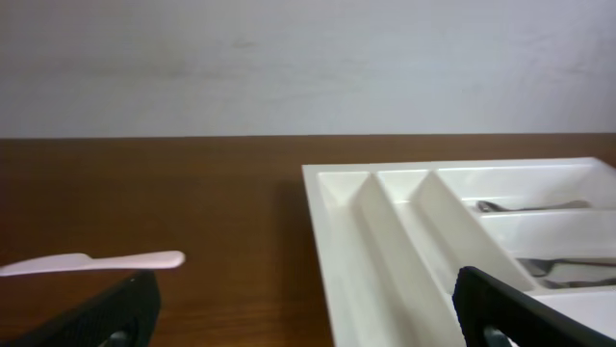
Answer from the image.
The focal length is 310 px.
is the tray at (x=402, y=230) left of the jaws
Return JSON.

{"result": false}

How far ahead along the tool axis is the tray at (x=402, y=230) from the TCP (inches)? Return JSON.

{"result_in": 7.6}

